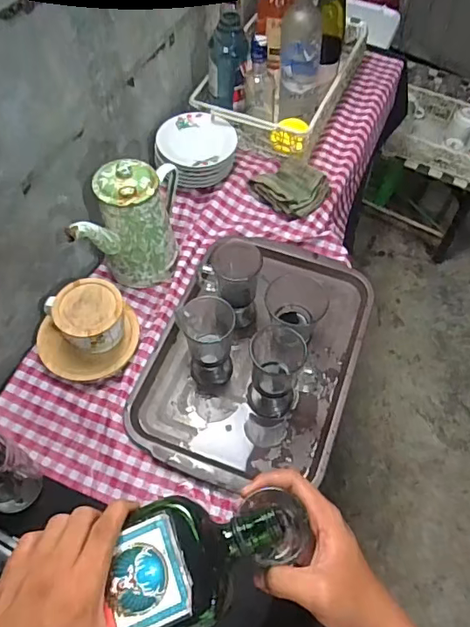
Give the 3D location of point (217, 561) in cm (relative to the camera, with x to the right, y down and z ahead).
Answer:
(-1.2, 17.3, 34.9)

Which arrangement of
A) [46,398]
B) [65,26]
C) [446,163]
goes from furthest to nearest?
[446,163]
[46,398]
[65,26]

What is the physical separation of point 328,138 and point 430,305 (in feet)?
3.108

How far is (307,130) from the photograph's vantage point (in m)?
0.963

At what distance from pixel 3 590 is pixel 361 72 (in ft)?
3.988

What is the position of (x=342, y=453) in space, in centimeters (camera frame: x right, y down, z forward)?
(32.0, 41.5, 148.6)

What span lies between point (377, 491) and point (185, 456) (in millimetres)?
906

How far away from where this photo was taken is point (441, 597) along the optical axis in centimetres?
128.6

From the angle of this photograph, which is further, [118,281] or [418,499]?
[418,499]

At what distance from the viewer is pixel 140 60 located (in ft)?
2.804

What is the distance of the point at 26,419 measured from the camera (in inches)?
30.01

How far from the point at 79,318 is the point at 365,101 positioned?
0.798 m

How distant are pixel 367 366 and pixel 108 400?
1069mm

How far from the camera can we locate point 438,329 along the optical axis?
172.0cm

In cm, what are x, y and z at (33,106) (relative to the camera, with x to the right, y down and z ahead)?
(-26.5, -27.3, 66.1)

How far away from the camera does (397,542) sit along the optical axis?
135.3 centimetres

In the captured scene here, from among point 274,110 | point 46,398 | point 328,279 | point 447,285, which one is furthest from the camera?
point 447,285

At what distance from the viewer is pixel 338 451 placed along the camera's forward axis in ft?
4.879

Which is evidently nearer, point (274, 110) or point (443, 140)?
point (274, 110)

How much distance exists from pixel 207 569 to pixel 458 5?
1.993 metres

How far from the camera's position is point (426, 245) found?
75.54 inches

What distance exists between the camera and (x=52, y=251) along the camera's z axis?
0.817 metres
